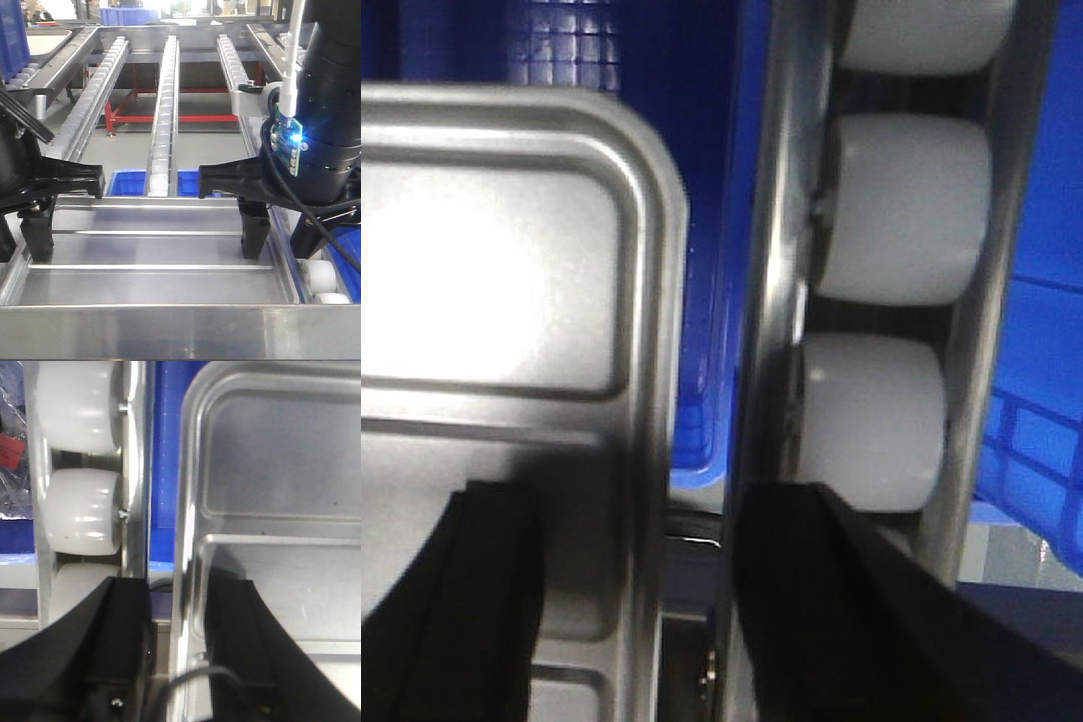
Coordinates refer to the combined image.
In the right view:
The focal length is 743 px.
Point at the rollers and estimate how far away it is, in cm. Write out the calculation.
Pixel: (880, 422)
Edge pixels: (803, 420), (944, 427)
Apparent size = sqrt((944 - 803)^2 + (427 - 420)^2) = 141 px
True size ≈ 2.3 cm
Distance from the camera = focal length * true size / apparent size = 743 * 2.3 / 141 = 12.1 cm
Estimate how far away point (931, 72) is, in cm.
12.9
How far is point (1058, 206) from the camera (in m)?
0.392
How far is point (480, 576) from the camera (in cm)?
8.7
